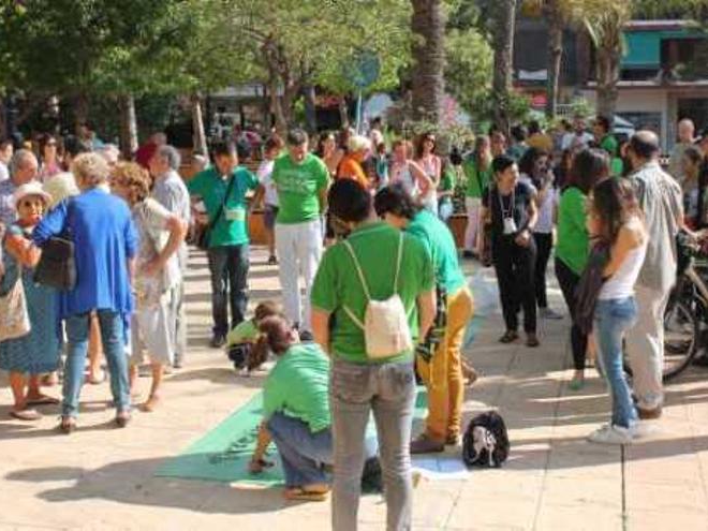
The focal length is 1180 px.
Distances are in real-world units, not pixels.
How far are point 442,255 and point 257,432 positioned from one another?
58.0 inches

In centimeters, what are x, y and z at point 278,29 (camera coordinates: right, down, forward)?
(-138, -430, 2149)

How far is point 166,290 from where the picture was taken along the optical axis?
7614mm

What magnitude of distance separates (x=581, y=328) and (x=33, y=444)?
3.21 meters

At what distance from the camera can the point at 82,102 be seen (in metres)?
19.7

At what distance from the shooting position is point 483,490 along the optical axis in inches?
232

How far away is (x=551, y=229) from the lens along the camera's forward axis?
10.2 meters

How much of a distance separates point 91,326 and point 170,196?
1.12 meters

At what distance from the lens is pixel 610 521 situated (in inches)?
217

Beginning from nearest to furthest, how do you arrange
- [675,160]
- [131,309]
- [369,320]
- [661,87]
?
[369,320], [131,309], [675,160], [661,87]

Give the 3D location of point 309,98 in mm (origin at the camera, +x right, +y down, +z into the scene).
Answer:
(-1211, -4557, 32128)

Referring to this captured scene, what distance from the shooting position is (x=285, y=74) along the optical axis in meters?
23.8

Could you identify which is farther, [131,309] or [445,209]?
[445,209]

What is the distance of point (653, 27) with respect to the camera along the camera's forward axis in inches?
2089

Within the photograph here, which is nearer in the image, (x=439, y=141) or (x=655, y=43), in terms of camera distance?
(x=439, y=141)

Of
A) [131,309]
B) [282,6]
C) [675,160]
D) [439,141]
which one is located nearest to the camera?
[131,309]

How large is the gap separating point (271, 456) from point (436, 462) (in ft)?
2.89

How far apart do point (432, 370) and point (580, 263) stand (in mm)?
2297

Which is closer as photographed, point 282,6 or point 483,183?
point 483,183

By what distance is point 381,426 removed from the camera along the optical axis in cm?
470

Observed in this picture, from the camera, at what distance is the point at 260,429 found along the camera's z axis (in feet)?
20.0

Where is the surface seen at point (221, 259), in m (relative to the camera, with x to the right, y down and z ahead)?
(-1.02, -0.05, 9.12)

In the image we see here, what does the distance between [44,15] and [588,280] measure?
438 inches
